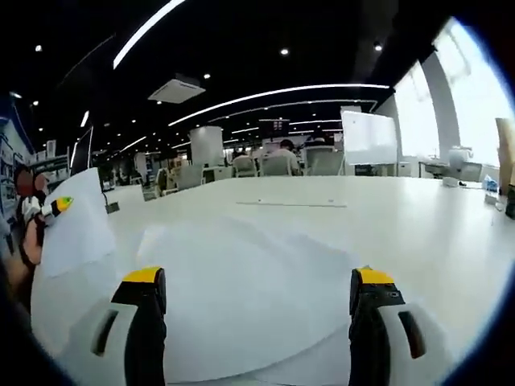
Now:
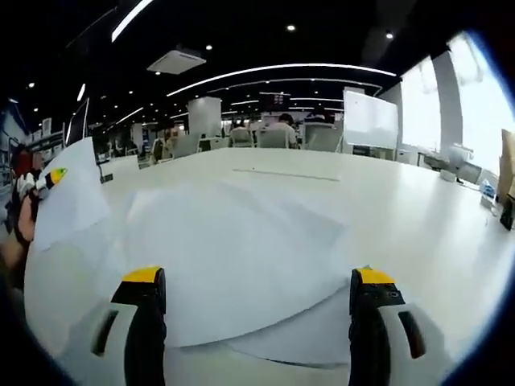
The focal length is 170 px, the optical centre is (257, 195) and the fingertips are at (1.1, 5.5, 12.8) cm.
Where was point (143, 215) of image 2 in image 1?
[151, 251]
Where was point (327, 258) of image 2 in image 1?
[333, 291]
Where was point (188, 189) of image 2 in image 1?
[197, 225]
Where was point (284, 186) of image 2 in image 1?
[291, 218]
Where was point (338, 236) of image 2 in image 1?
[343, 265]
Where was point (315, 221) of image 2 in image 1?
[322, 252]
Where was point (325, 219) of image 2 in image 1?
[333, 249]
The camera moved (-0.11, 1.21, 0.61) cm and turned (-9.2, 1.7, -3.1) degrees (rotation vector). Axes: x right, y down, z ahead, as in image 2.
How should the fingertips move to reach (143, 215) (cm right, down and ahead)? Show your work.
In image 1: (151, 251)
Lens distortion: too large to triangulate
Depth ≈ 21.5 cm
Right of the camera ≈ -17.4 cm
Down from the camera ≈ 3.1 cm
From the fingertips = (right, down, depth) − fingertips = (-17.4, 3.1, 21.5) − (1.1, 5.5, 12.8) = (-18.5, -2.4, 8.7) cm
Is that point where the fingertips would close? no
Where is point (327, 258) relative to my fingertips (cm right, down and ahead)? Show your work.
In image 1: (333, 291)
Lens distortion: too large to triangulate
Depth ≈ 13.3 cm
Right of the camera ≈ 6.2 cm
Down from the camera ≈ 5.6 cm
From the fingertips = (right, down, depth) − fingertips = (6.2, 5.6, 13.3) − (1.1, 5.5, 12.8) = (5.1, 0.1, 0.5) cm
Is that point where the fingertips would close? no
